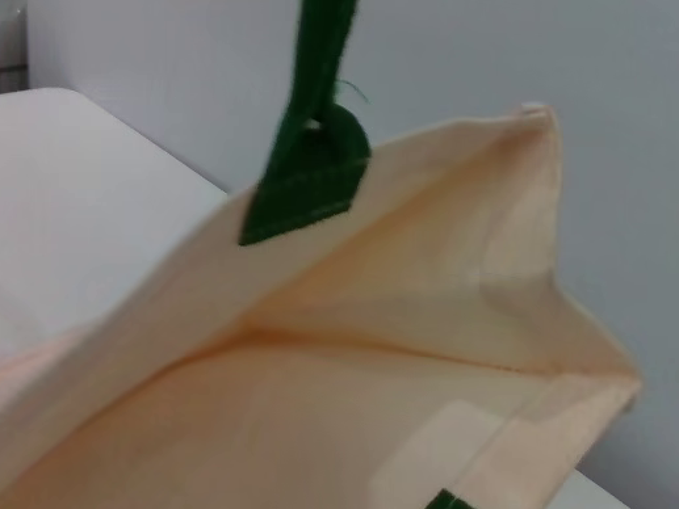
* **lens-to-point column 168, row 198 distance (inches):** 25
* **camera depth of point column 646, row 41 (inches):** 15
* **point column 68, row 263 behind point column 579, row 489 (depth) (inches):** 4
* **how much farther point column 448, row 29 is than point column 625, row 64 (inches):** 3
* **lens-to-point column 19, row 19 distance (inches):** 33
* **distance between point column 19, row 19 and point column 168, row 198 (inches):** 14
